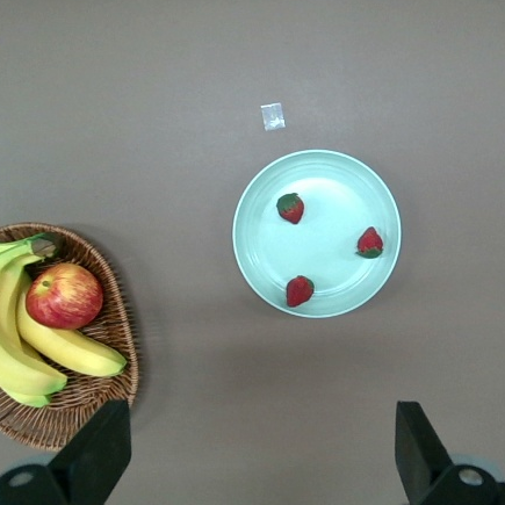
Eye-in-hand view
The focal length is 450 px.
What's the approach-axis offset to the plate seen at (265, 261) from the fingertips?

38.3 cm.

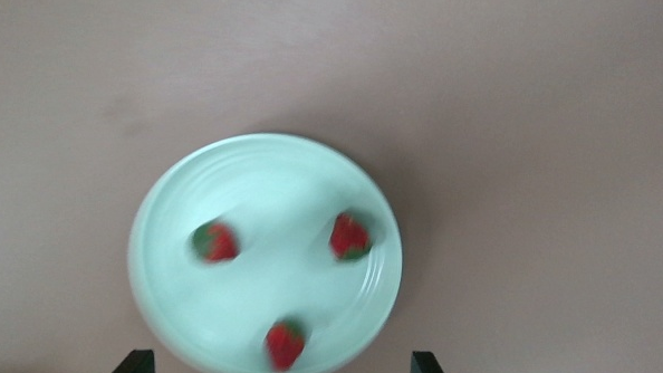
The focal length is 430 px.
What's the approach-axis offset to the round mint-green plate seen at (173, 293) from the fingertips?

16.9 cm.

